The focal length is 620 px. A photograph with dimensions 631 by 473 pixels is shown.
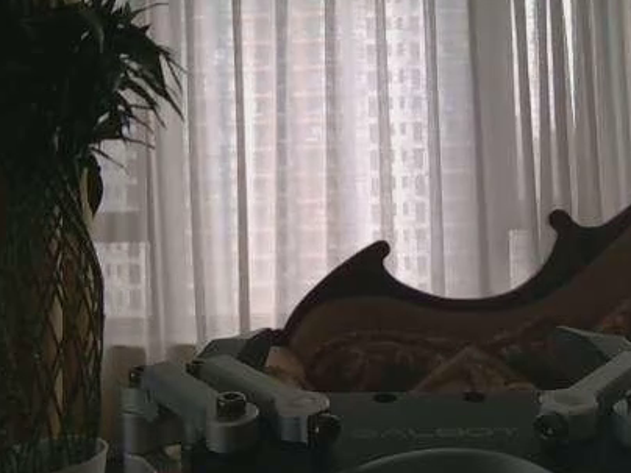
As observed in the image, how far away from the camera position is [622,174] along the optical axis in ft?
7.634

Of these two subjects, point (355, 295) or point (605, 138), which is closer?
point (355, 295)

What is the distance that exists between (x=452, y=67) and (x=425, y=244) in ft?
2.309

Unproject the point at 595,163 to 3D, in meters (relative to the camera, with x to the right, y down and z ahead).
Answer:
(1.109, -0.289, 2.318)

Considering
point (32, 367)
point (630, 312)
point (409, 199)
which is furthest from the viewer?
point (409, 199)

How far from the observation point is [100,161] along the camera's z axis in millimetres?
2503

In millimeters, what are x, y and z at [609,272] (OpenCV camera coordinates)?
(860, 107, 1723)

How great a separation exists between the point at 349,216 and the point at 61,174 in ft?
3.461

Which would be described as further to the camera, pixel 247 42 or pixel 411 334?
pixel 247 42

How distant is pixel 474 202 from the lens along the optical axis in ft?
7.737

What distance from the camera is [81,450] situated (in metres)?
1.826

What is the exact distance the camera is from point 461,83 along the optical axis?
2.348 meters

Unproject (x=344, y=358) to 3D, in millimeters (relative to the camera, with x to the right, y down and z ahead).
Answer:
(76, 306, 1575)

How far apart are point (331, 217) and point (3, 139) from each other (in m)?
1.146

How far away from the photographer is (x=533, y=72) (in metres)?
2.329

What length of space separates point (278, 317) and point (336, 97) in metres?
0.882

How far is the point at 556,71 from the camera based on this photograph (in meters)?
2.320

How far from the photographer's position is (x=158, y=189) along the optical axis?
2.482 metres

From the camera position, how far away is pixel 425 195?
2.374m

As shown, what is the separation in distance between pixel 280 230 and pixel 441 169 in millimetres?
670

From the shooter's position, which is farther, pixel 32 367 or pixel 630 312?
pixel 32 367

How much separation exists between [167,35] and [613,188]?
186.8cm

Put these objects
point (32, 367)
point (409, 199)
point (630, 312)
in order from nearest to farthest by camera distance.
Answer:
point (630, 312) < point (32, 367) < point (409, 199)
